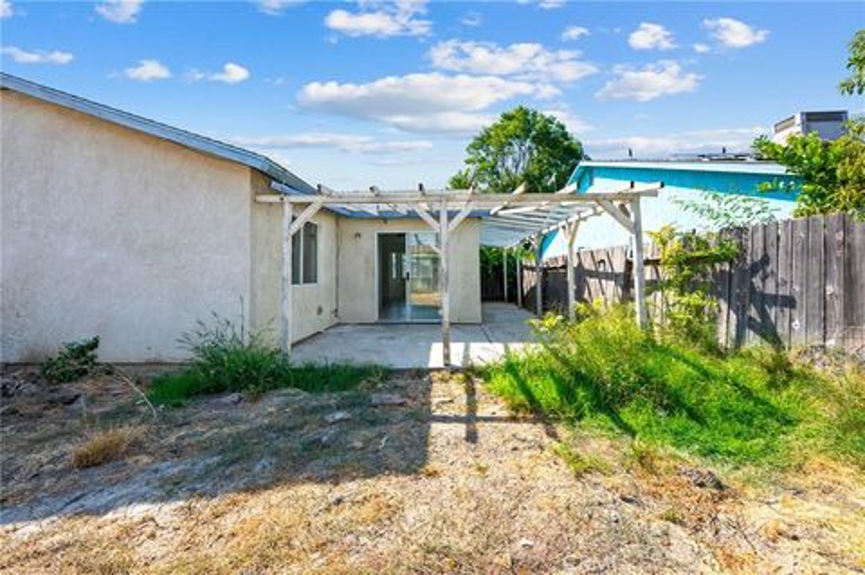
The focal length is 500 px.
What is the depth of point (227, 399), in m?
6.281
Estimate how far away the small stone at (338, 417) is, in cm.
548.4
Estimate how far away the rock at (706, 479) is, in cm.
381.6
